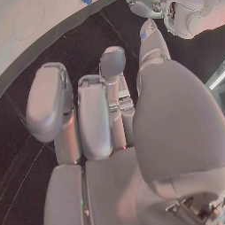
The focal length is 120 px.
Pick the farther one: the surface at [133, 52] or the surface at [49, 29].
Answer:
The surface at [133, 52].
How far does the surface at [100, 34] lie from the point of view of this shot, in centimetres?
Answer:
75.6 cm.
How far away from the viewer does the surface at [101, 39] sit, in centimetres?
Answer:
76.8 cm.
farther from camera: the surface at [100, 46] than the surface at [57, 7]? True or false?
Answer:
True.
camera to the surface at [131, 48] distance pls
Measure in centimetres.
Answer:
83.3 cm.
